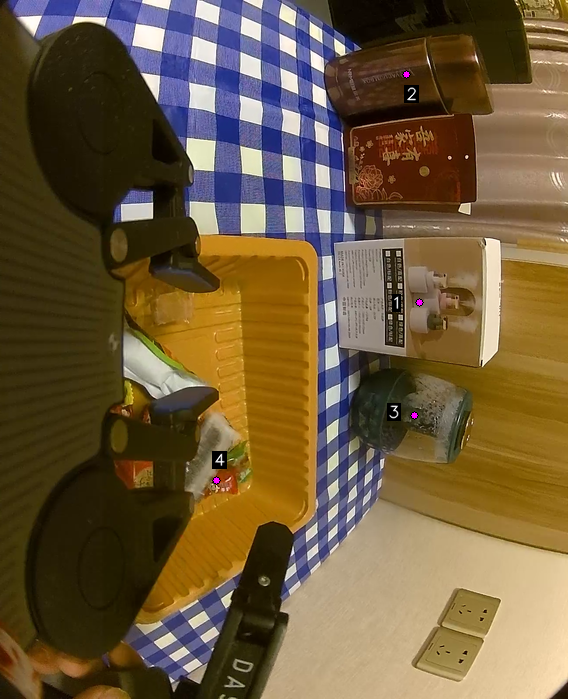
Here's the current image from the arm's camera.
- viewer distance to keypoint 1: 330 mm
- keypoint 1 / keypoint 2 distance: 269 mm
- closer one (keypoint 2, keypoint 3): keypoint 2
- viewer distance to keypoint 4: 272 mm
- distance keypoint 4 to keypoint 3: 260 mm
